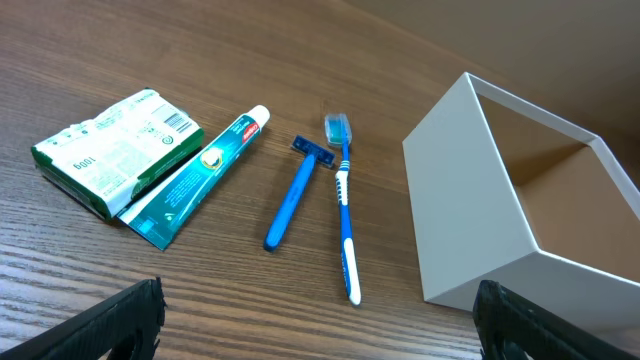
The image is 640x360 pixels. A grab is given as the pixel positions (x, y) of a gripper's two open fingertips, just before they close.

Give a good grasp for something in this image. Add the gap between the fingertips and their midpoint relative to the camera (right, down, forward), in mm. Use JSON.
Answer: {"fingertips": [[321, 191], [352, 198]], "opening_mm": 30, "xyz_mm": [15, 12, 284]}

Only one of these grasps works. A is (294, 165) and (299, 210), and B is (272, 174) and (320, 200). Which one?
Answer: B

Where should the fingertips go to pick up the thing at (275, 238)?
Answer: [[272, 191], [308, 210]]

